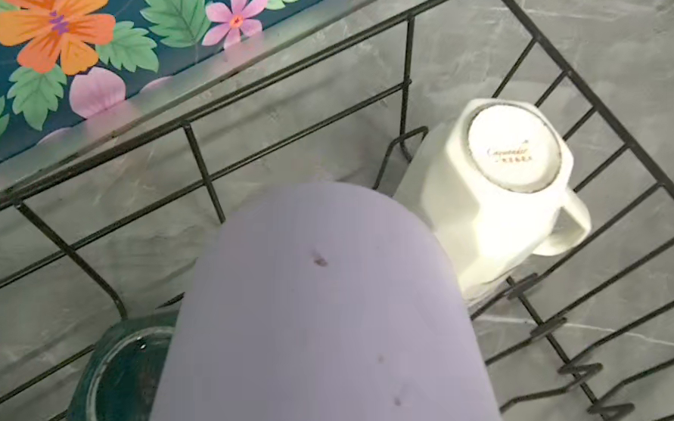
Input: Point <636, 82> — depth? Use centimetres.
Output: Around 43.0cm.
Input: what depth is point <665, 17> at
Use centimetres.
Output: Around 46.0cm.
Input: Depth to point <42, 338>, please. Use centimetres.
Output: Around 32.1cm.
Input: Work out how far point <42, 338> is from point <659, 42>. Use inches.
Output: Around 20.9in.
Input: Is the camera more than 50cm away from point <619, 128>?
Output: No.
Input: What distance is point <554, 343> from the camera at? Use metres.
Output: Around 0.337m.
